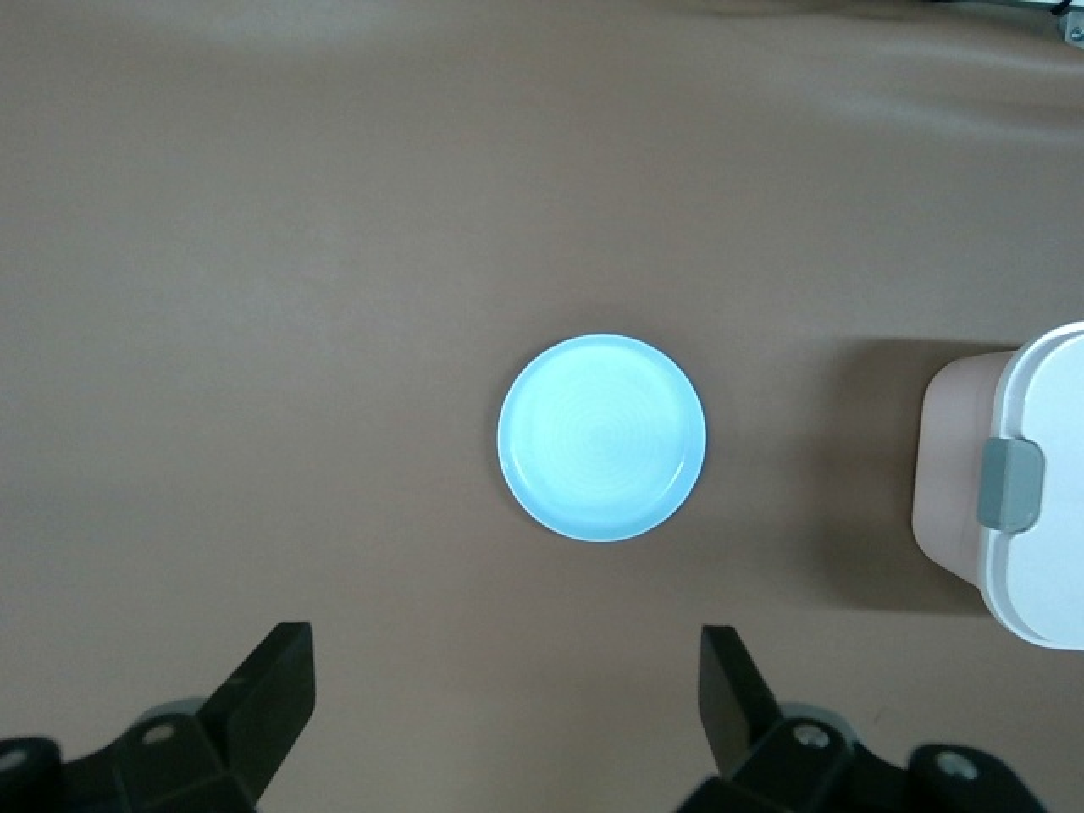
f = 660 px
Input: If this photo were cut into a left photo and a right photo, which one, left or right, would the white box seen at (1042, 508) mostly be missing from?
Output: left
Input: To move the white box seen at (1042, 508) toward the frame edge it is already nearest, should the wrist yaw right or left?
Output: left
